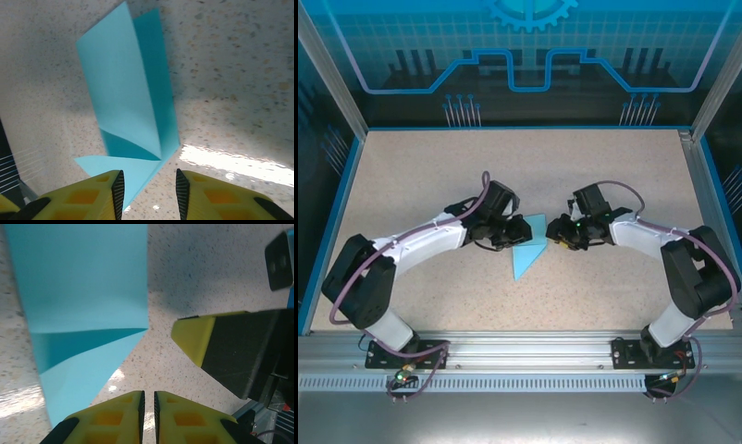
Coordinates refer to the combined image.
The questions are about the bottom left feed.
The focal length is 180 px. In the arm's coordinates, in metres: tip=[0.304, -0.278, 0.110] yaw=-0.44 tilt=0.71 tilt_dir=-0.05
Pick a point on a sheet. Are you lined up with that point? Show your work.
Sheet: pixel (78, 288)
Going straight down, the gripper lands at: (85, 351)
Error right in the image ≈ -0.002 m
Error up in the image ≈ 0.058 m
Image right, in the arm's axes = (cos(yaw), sin(yaw)) = (cos(-0.44), sin(-0.44)) = (0.905, -0.426)
Image up, in the arm's axes = (-sin(yaw), cos(yaw)) = (0.426, 0.905)
Move = error right × image right + error up × image up = -0.002 × (0.905, -0.426) + 0.058 × (0.426, 0.905) = (0.023, 0.053) m
Target = tip + move = (0.304, -0.278) + (0.023, 0.053) = (0.327, -0.225) m
Distance to move = √(0.023² + 0.053²) = 0.058 m
Lined up (within 0.02 m)? 0.058 ≥ 0.02, so no
